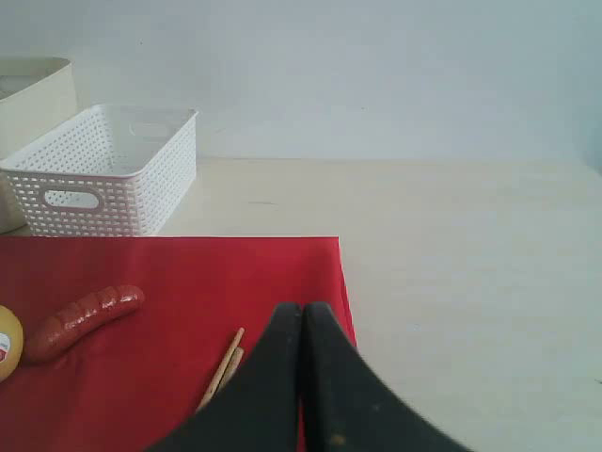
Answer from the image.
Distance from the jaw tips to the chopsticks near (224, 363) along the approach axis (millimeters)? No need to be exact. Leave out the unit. 187
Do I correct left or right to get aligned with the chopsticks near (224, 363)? left
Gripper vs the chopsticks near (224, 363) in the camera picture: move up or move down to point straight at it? down
